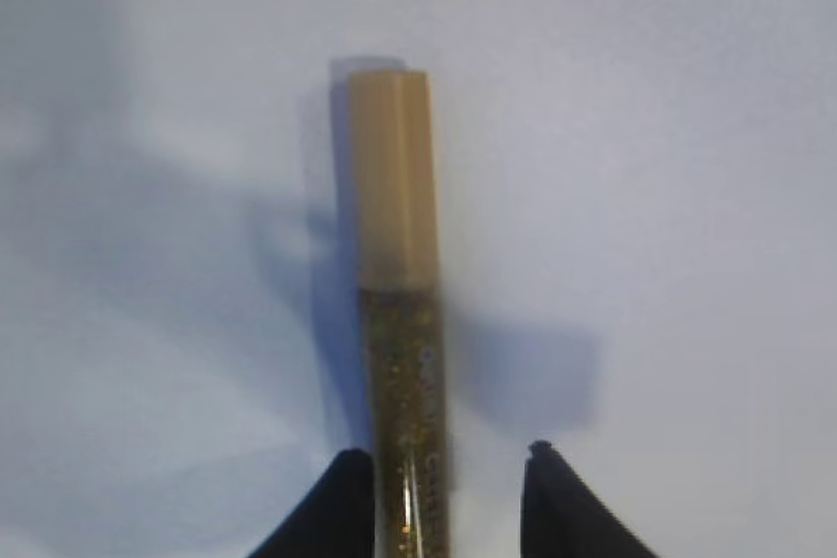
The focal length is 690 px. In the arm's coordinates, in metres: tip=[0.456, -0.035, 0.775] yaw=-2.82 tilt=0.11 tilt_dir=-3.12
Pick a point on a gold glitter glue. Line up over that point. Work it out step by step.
Gold glitter glue: pixel (405, 424)
Where the gripper would land: (447, 481)
Offset right in the image ≈ -0.008 m
Offset up in the image ≈ 0.012 m
Image right, in the arm's axes = (cos(yaw), sin(yaw)) = (cos(-2.82), sin(-2.82)) = (-0.949, -0.316)
Image up, in the arm's axes = (-sin(yaw), cos(yaw)) = (0.316, -0.949)
Move = offset right × image right + offset up × image up = -0.008 × (-0.949, -0.316) + 0.012 × (0.316, -0.949) = (0.011, -0.009) m
New position = tip + move = (0.456, -0.035) + (0.011, -0.009) = (0.467, -0.044) m
Distance to move = √(0.011² + (-0.009)²) = 0.014 m
Lined up before moving (within 0.02 m)? 0.014 < 0.02, so yes
